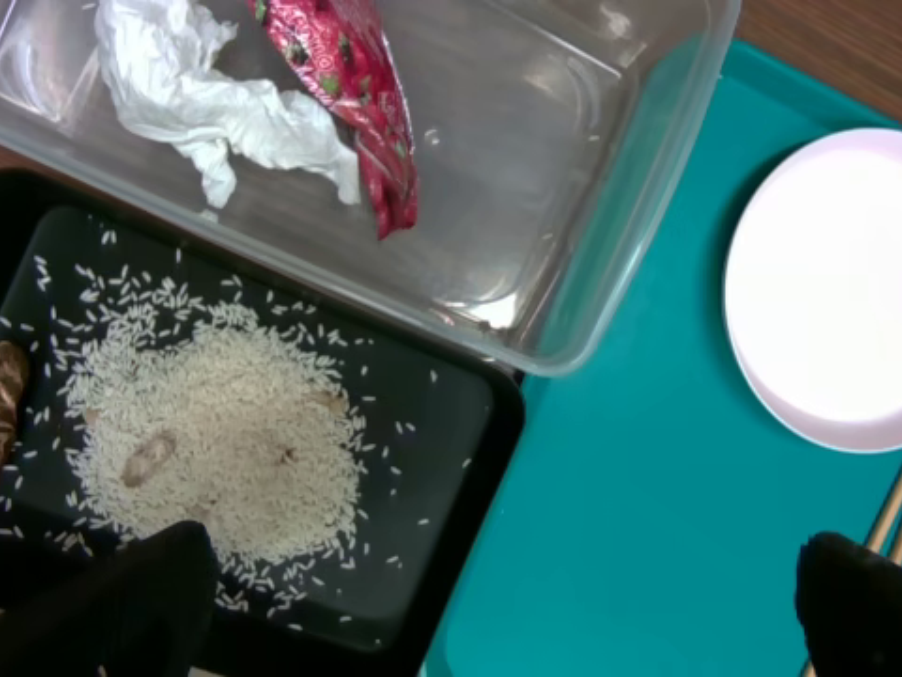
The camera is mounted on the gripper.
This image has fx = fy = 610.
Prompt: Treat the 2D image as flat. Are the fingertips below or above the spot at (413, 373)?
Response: below

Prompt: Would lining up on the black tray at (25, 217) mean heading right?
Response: no

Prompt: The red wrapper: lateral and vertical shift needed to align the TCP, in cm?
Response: left 8.6, up 7.7

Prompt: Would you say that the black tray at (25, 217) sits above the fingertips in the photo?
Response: yes

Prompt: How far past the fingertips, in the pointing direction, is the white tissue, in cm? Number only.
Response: 21.7

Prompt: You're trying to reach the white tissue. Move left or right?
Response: left

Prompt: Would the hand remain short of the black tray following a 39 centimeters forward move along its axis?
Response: no

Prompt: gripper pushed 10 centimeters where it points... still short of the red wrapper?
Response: yes

